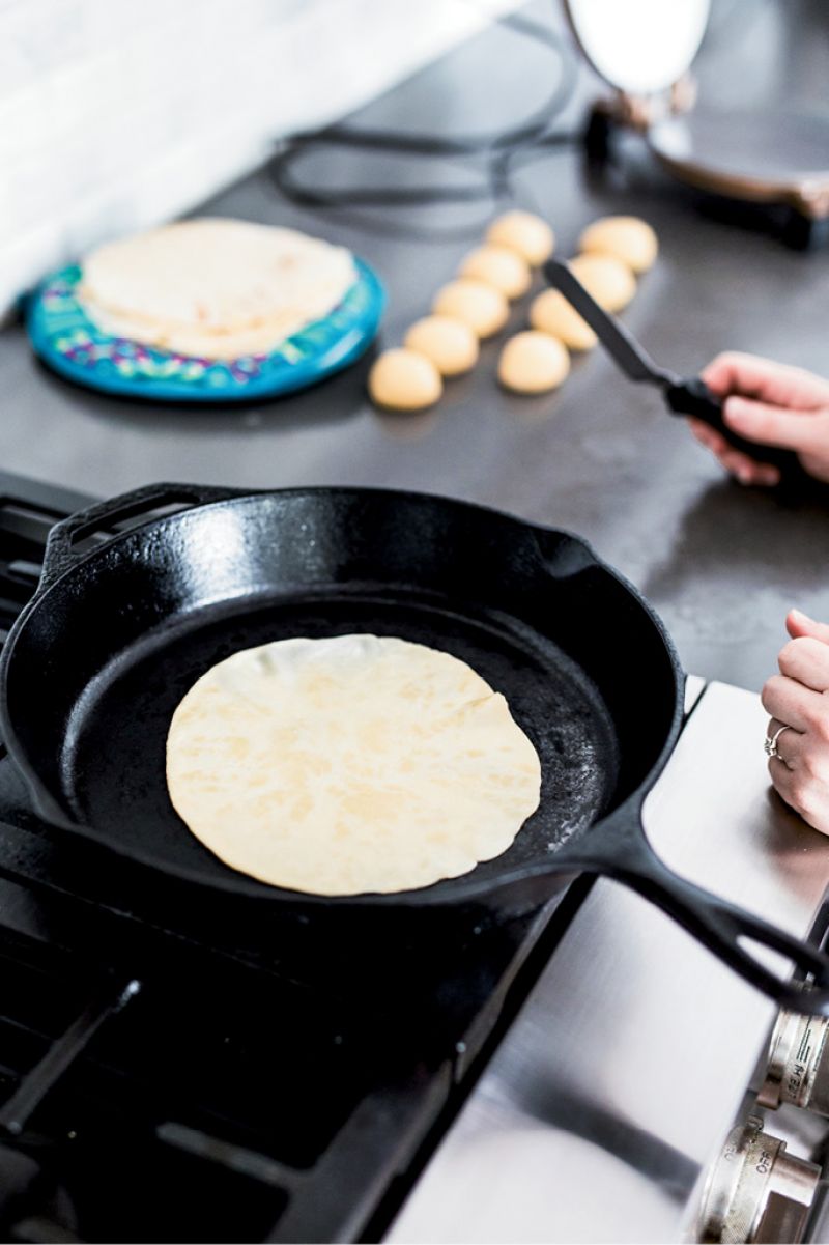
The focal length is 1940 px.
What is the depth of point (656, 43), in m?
1.51
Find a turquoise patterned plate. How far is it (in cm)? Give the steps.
Pixel: (188, 371)
Endpoints: (34, 348), (370, 344)
Apparent size = √((370 − 34)² + (348 − 344)²) = 336 px
Physical size ≈ 22.3 cm
Depth = focal length × physical size ÷ apparent size = 1940 × 22.3 ÷ 336 = 128.8 cm
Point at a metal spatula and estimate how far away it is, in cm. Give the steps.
Pixel: (666, 382)
Endpoints: (544, 274), (800, 476)
Apparent size = √((800 − 544)² + (476 − 274)²) = 326 px
Physical size ≈ 20.3 cm
Depth = focal length × physical size ÷ apparent size = 1940 × 20.3 ÷ 326 = 120.8 cm
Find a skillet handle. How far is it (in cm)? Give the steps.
Pixel: (118, 513)
Endpoints: (44, 553), (253, 490)
Apparent size = √((253 − 44)² + (553 − 490)²) = 218 px
Physical size ≈ 11.4 cm
Depth = focal length × physical size ÷ apparent size = 1940 × 11.4 ÷ 218 = 101.4 cm
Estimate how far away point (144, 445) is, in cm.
123.6
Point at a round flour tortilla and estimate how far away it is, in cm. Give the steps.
Pixel: (350, 766)
Endpoints: (167, 751), (537, 777)
Apparent size = √((537 − 167)² + (777 − 751)²) = 371 px
Physical size ≈ 18.4 cm
Depth = focal length × physical size ÷ apparent size = 1940 × 18.4 ÷ 371 = 96.2 cm
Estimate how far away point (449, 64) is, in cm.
176.5
